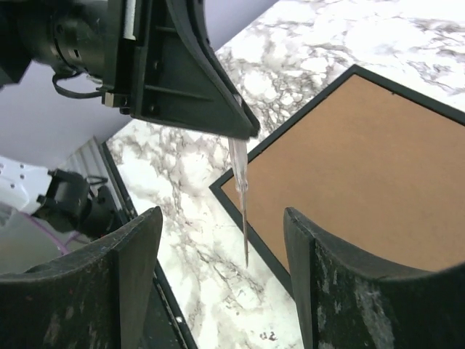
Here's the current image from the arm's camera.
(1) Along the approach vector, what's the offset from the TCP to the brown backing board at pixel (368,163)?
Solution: 19.4cm
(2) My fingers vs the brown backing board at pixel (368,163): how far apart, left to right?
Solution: 19.8cm to the right
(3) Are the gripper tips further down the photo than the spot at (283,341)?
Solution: no
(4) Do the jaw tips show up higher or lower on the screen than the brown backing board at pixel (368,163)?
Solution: lower
